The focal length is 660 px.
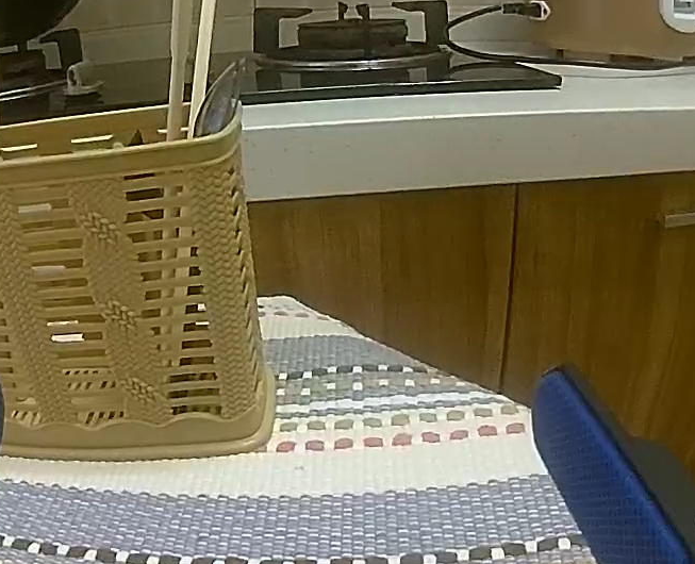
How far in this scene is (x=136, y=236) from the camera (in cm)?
24.2

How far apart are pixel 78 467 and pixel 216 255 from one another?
0.418 ft

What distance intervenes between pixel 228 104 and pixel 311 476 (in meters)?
0.162

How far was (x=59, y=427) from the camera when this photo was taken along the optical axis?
0.280m

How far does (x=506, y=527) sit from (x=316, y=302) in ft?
0.913

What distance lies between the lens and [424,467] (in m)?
0.278

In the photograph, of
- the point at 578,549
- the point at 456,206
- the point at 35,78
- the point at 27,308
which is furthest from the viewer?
the point at 35,78

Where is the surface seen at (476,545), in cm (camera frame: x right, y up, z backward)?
(5.1, -10.2, -23.6)

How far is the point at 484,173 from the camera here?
0.448m

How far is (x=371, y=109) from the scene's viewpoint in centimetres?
46.0

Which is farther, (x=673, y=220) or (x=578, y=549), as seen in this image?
(x=673, y=220)

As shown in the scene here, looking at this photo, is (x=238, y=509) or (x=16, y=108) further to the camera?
(x=16, y=108)

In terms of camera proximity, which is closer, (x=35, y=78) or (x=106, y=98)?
(x=106, y=98)

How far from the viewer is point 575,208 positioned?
48.9 cm

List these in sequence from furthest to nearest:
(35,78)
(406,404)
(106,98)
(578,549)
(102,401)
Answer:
1. (35,78)
2. (106,98)
3. (406,404)
4. (102,401)
5. (578,549)

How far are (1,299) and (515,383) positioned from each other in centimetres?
43.3

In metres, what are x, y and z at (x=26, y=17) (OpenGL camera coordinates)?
(-0.348, 0.283, -0.609)

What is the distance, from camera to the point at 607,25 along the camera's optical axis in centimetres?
67.7

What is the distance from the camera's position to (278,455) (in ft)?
0.953

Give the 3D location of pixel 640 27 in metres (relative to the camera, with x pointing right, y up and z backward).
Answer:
(0.346, 0.279, -0.662)

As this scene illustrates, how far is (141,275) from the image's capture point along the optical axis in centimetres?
24.9

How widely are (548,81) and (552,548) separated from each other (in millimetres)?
405

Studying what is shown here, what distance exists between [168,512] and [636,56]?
27.65 inches
